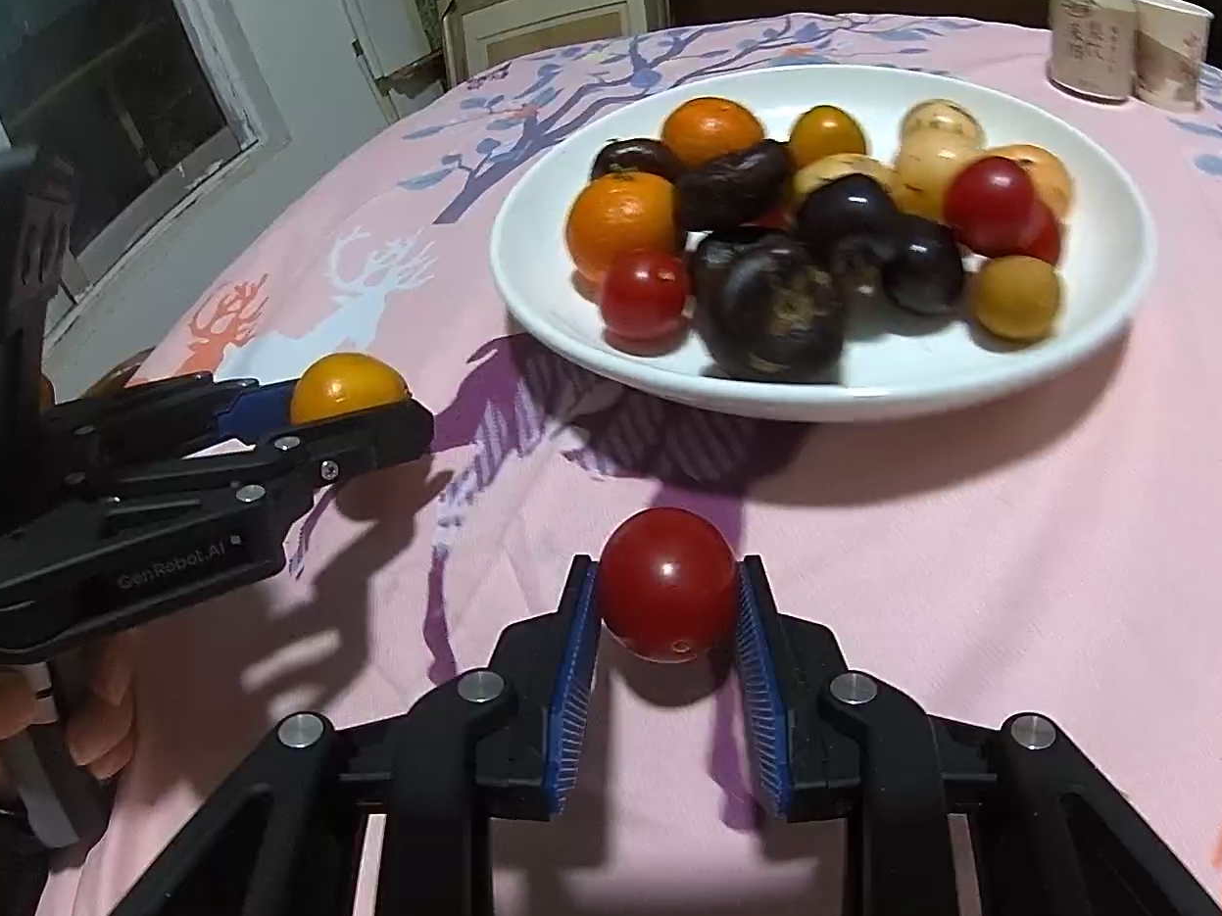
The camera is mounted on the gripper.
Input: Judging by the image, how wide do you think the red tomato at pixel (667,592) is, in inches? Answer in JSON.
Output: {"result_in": 1.1}
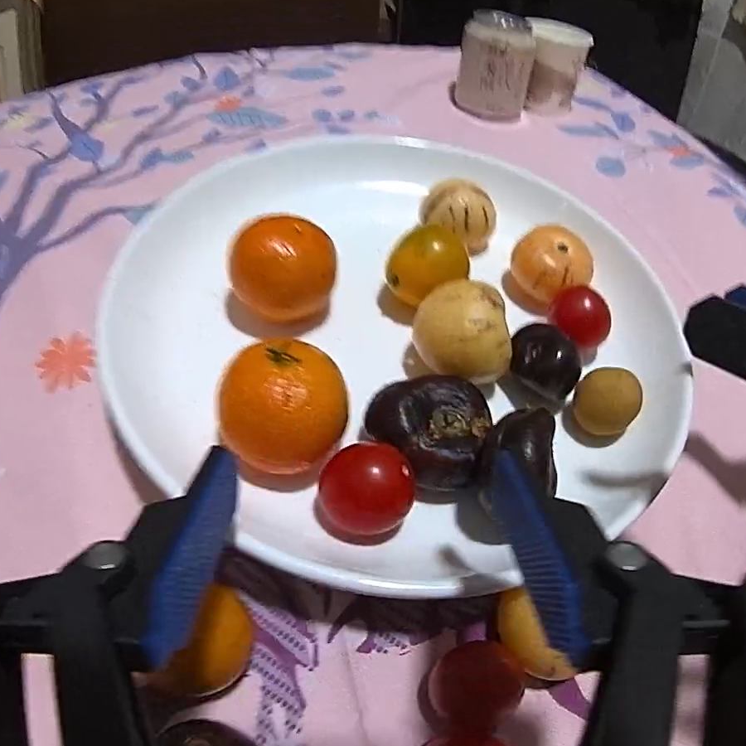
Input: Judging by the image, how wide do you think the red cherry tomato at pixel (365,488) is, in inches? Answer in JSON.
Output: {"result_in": 1.2}
